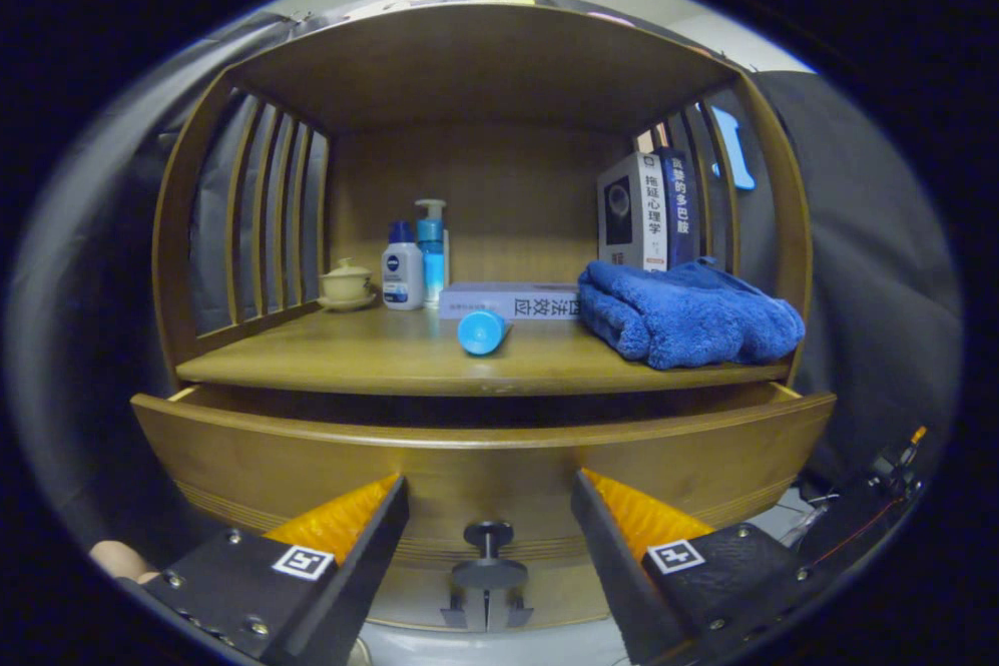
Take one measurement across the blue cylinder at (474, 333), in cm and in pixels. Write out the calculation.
Physical span ≈ 3.4 cm
Edge pixels: (457, 333), (506, 333)
Span in pixels = 506 − 457 = 49 px
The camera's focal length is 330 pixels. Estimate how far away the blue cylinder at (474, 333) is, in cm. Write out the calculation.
Depth = focal length × physical span ÷ span in pixels = 330 × 3.4 ÷ 49 = 22.9 cm
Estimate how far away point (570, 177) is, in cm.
46.3
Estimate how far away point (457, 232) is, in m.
0.492
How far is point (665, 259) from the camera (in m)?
0.345
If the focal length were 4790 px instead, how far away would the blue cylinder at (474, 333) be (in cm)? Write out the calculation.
Depth = focal length × physical span ÷ span in pixels = 4790 × 3.4 ÷ 49 = 332.4 cm
